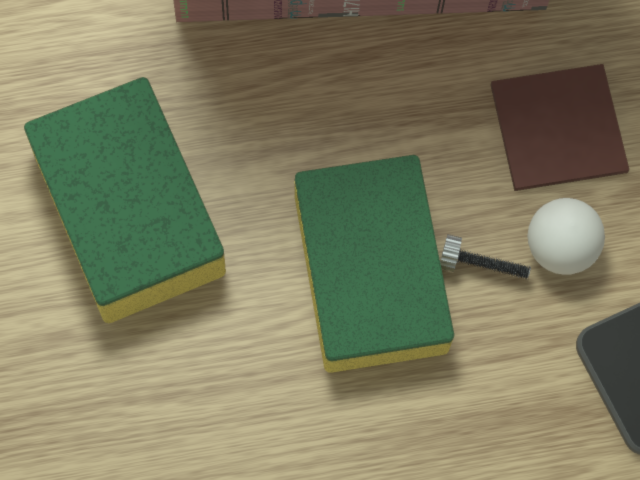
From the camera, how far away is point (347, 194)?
0.877m

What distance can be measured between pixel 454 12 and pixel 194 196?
190 millimetres

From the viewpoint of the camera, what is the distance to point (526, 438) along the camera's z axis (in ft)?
2.861

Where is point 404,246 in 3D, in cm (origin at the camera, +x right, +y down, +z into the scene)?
(4.3, 0.3, 87.0)

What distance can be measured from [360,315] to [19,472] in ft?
0.623

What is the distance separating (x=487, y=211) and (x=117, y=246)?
0.200 m

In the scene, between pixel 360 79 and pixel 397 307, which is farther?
pixel 360 79

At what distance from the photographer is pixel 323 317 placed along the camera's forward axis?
85.7cm

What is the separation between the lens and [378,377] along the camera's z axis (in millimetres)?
880

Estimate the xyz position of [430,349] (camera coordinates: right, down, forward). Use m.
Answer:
(0.056, 0.056, 0.866)

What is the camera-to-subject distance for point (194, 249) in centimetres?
85.7

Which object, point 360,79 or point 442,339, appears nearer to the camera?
point 442,339

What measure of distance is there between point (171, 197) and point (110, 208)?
0.031m

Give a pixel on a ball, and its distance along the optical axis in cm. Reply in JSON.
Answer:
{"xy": [566, 236], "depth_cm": 86.5}

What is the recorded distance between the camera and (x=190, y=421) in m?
0.870

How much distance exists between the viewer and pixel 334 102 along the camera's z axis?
92.7 centimetres

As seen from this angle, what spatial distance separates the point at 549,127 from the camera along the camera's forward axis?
36.21 inches
